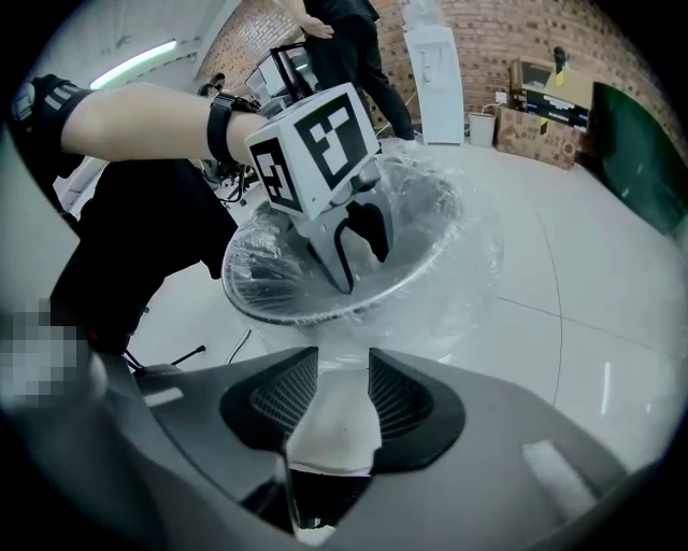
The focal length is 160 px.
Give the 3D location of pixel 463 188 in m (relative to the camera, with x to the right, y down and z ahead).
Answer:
(0.511, -0.348, 0.559)

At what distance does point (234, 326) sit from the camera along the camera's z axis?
1.612 feet

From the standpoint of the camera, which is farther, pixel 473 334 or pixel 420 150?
pixel 420 150

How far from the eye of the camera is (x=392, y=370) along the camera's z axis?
7.8cm

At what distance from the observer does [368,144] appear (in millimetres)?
112

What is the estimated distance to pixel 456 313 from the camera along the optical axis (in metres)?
0.312

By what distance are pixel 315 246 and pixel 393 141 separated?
5.380ft

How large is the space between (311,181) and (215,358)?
65.7 centimetres

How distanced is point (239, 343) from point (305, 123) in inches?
23.10

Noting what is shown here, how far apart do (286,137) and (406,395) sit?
149mm

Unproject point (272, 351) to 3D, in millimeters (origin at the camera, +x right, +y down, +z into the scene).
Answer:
(-199, 225, 399)

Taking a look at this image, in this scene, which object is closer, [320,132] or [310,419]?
[320,132]

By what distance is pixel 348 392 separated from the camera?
0.290 meters

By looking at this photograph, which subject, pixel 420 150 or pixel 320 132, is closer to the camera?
pixel 320 132

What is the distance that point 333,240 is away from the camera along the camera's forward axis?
165mm

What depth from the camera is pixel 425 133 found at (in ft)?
3.031

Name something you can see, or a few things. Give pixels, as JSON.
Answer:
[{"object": "mesh wall", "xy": [248, 287]}, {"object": "bag", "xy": [473, 249]}]

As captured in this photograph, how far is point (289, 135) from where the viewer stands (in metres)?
0.072
